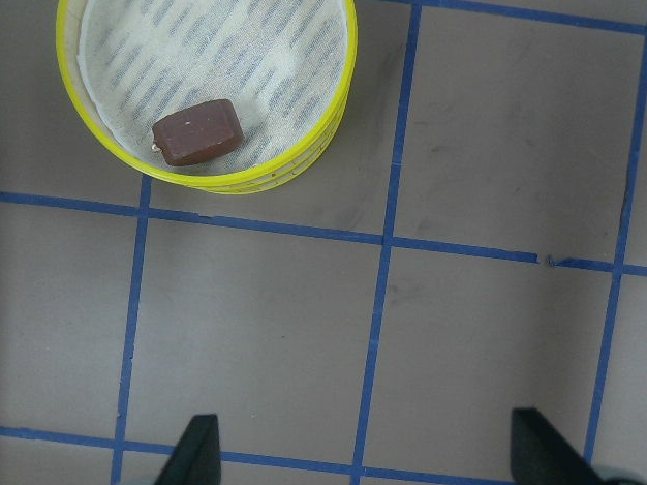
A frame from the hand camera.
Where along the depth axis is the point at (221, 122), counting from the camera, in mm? 379 millimetres
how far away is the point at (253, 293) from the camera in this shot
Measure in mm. 483 millimetres
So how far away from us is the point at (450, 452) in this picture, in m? 0.495 metres
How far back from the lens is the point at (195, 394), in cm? 48.8 centimetres
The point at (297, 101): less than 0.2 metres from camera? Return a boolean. false
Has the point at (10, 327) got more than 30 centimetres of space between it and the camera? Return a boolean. true
